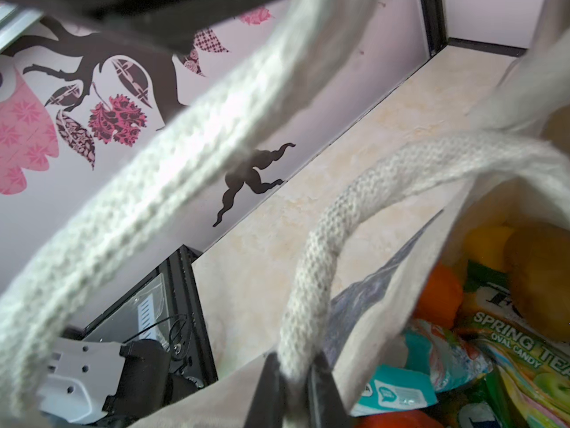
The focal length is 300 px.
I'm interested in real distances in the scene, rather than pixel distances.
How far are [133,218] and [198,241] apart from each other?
0.652m

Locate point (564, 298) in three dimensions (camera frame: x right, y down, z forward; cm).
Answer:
(19.9, 5.6, 20.7)

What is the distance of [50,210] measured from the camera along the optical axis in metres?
0.532

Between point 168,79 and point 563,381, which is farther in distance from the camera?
point 168,79

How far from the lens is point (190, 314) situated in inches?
21.33

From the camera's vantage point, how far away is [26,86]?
17.04 inches

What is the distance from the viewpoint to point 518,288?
0.232m

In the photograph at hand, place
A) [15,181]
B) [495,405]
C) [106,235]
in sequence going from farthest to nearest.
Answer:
[15,181]
[495,405]
[106,235]

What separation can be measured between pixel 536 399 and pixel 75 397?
378 mm

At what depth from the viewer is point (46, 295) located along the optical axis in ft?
0.228

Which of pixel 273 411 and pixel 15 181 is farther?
pixel 15 181

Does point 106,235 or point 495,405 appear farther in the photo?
point 495,405

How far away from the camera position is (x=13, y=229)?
1.716ft

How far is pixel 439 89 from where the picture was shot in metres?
0.543

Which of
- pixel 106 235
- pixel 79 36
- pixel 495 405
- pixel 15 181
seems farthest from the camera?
pixel 15 181

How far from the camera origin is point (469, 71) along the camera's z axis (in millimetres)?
530

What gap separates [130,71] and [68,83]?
0.288 ft

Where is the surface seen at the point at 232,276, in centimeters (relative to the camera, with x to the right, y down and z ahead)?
(-9.3, 10.3, 54.7)

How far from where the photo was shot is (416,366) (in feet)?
0.618

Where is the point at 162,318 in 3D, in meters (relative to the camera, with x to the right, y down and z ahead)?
(-0.227, 0.180, 0.573)

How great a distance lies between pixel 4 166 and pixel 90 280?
1.863ft

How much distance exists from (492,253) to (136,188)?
32.3cm

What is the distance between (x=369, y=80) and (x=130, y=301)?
2.259ft
